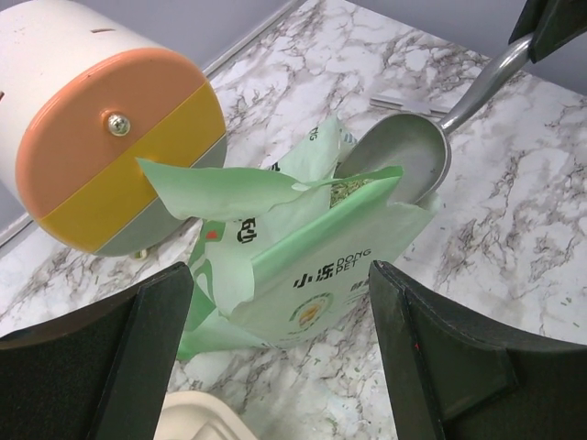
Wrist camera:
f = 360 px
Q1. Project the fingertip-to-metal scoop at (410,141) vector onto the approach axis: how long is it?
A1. Approximately 0.168 m.

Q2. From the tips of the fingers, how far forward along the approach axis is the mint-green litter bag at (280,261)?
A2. Approximately 0.035 m.

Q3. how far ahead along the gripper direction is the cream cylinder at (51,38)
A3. Approximately 0.262 m.

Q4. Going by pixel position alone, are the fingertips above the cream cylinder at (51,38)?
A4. No.

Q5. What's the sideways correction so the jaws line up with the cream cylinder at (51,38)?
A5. 0.216 m left.

